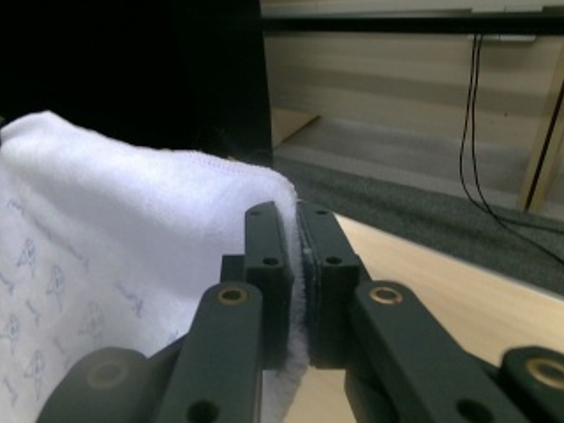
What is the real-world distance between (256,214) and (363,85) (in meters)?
1.48

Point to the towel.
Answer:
(99,230)

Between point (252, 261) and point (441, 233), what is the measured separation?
1.40 meters

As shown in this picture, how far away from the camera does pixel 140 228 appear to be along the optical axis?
163 millimetres

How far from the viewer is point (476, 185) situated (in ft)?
5.01

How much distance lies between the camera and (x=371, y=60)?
1393 mm

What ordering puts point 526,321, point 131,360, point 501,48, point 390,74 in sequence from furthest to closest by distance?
point 390,74 > point 501,48 > point 526,321 > point 131,360

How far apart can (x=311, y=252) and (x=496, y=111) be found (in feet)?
4.59

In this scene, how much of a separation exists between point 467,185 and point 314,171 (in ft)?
2.04

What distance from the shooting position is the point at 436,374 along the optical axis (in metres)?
0.05

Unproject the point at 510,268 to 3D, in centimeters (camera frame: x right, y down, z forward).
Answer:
(68.8, 17.3, 121.2)

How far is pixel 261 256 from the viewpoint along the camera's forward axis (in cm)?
7.9

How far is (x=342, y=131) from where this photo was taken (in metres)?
2.03

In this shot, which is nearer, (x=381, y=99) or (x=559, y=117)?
(x=559, y=117)

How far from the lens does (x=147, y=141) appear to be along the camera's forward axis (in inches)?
55.86

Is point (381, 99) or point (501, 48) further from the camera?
point (381, 99)

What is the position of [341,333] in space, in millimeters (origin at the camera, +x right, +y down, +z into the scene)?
(12, 25, 80)

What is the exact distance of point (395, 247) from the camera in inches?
17.71
